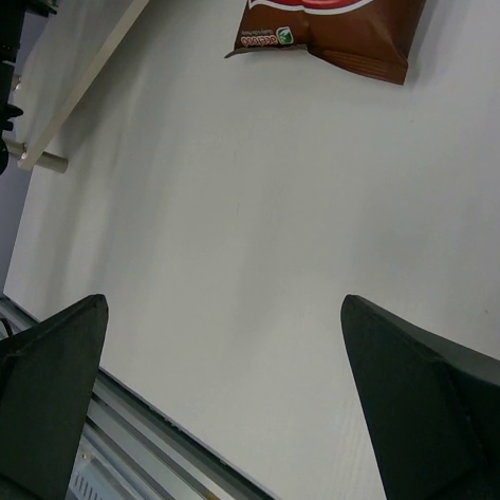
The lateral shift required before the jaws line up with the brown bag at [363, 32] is 10 centimetres to the right.
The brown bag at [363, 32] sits 28 centimetres from the camera.
